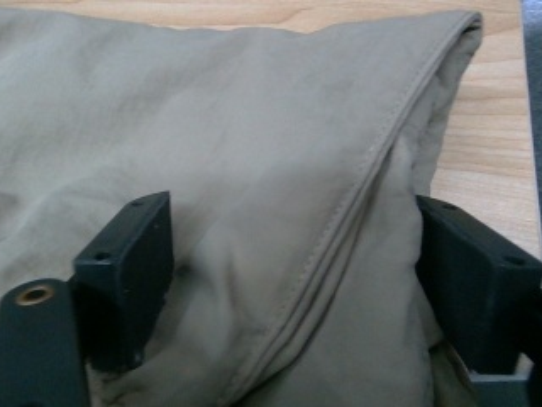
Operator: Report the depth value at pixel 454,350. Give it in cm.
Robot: Approximately 7.9 centimetres.
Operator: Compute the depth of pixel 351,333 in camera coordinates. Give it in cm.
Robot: Approximately 7.4 centimetres.
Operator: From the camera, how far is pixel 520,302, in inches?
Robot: Approximately 2.6 inches.
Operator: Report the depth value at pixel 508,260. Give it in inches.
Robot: Approximately 2.7 inches.
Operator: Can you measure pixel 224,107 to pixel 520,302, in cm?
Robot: Approximately 10.0 centimetres.
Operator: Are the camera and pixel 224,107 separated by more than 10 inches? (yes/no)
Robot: No.
